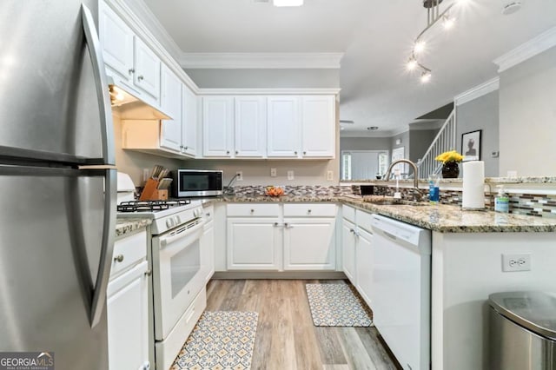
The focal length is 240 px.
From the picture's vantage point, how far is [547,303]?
2.97ft

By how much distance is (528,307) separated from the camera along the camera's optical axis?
35.4 inches

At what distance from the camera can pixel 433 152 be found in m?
6.20

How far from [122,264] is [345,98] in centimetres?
482

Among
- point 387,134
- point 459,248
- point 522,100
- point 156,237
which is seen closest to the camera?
point 459,248

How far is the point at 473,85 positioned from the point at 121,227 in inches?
214

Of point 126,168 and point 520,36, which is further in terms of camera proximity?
point 520,36

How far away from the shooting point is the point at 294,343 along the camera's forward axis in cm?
165

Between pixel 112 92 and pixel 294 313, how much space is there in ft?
6.88

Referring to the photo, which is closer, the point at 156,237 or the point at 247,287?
the point at 156,237

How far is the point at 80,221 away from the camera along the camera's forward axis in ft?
2.17

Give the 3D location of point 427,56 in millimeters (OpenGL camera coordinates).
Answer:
(2002, 1711, -3191)

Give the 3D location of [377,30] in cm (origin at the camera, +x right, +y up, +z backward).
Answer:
(107, 166, -258)

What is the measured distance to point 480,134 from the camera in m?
4.37

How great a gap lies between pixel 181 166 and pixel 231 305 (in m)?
1.90

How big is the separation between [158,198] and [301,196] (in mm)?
1597

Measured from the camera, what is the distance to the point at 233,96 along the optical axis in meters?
2.95

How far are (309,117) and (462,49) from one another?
6.92 ft

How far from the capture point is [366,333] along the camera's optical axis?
176cm

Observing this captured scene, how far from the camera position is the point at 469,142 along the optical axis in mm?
4602

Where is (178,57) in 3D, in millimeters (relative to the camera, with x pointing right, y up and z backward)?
(-1277, 1634, -3068)

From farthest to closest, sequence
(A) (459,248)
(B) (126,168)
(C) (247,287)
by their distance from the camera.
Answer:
1. (C) (247,287)
2. (B) (126,168)
3. (A) (459,248)

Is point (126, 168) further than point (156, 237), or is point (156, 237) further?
point (126, 168)
